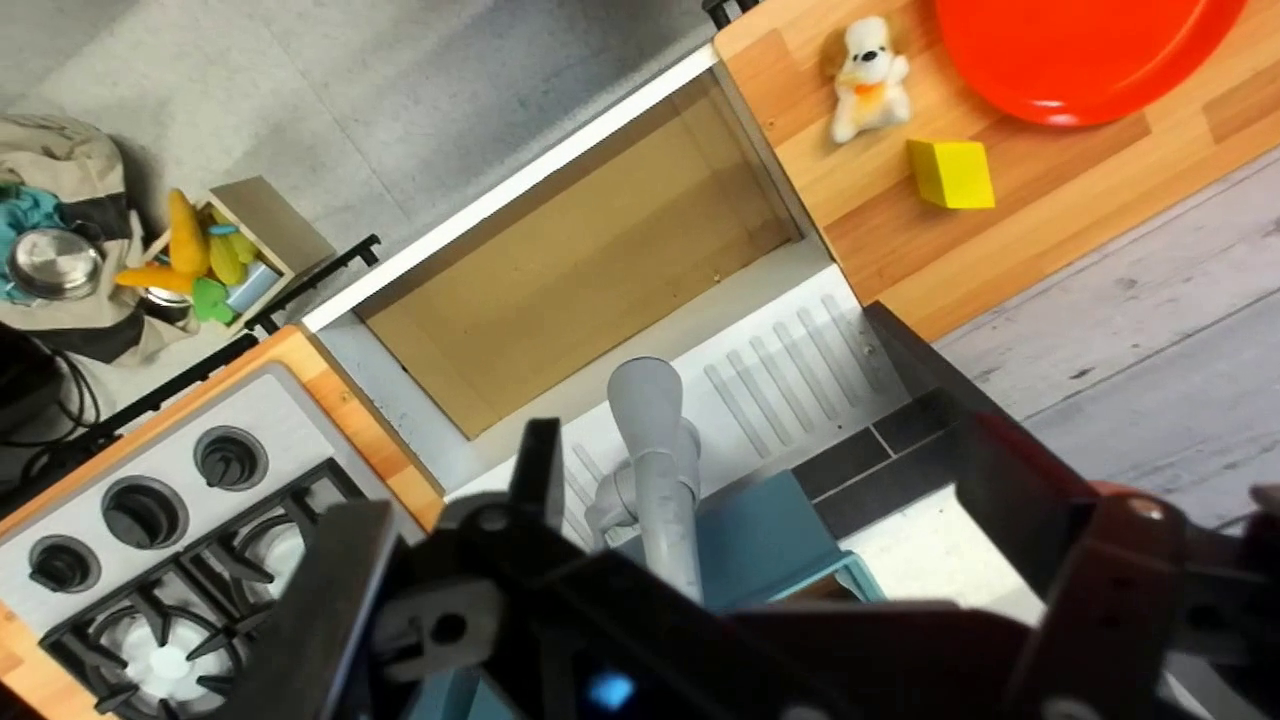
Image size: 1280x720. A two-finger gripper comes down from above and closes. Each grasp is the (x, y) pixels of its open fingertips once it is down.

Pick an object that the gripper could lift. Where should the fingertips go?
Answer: [[193, 472], [256, 456]]

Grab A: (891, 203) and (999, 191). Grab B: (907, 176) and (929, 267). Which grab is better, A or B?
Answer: A

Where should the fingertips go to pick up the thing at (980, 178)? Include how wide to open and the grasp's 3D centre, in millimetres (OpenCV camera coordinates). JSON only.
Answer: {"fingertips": [[930, 223], [956, 112]], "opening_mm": 65, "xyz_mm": [183, -115, 443]}

